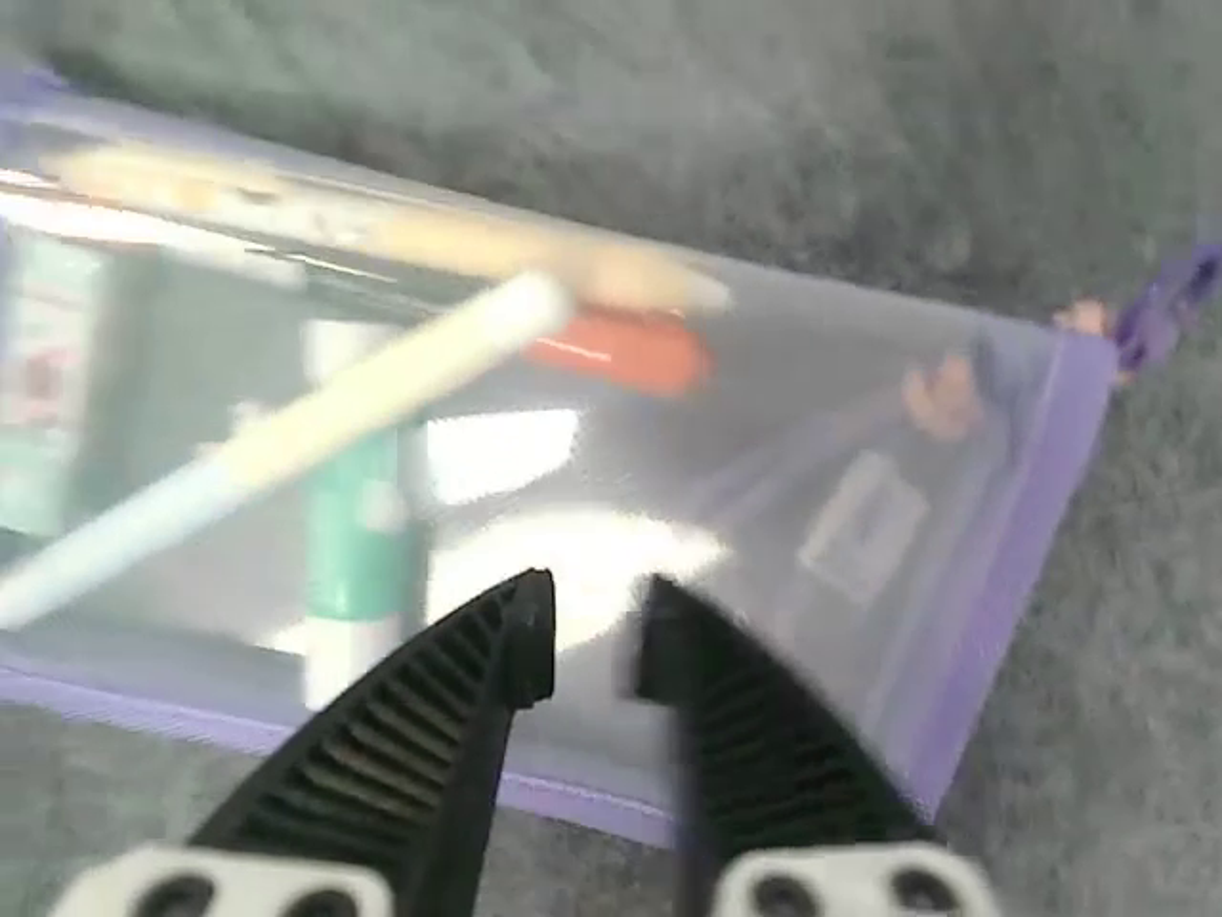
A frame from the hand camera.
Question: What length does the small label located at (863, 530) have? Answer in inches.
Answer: That's around 1.1 in.

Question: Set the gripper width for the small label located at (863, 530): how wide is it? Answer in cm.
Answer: My estimate is 2.1 cm.

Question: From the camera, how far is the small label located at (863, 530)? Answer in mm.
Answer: I'd estimate 199 mm.

